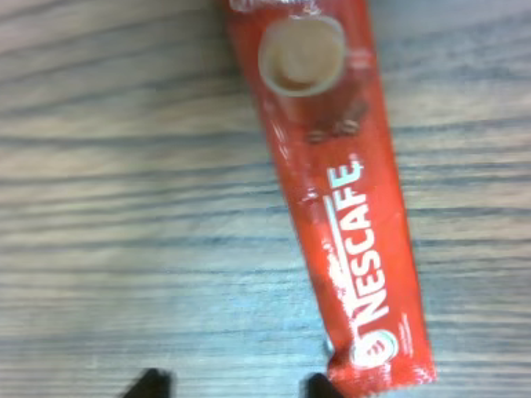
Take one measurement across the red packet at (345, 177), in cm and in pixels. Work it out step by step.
True size ≈ 2.7 cm
Endpoints: (285, 195), (394, 163)
Size in pixels = √((394 - 285)² + (195 - 163)²) = 114 px
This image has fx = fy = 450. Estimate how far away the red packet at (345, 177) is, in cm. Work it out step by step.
Depth = focal length · true size / size in pixels = 450 · 2.7 / 114 = 10.7 cm
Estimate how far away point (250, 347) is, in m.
0.15
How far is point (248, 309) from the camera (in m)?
0.14
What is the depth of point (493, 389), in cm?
14.6
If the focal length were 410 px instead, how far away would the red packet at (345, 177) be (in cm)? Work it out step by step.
Depth = focal length · true size / size in pixels = 410 · 2.7 / 114 = 9.7 cm
